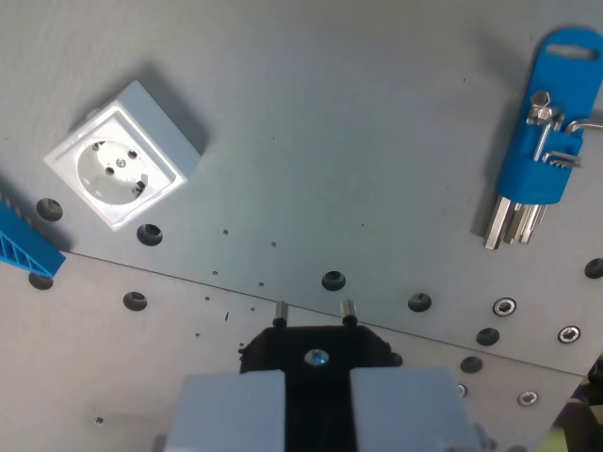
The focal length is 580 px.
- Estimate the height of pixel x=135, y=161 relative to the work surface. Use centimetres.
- 3.3 cm
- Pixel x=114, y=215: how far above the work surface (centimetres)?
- 4.9 cm
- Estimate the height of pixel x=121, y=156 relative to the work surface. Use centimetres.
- 3.3 cm
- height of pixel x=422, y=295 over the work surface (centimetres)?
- 0.0 cm
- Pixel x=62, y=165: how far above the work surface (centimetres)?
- 4.9 cm
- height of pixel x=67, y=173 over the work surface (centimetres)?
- 4.9 cm
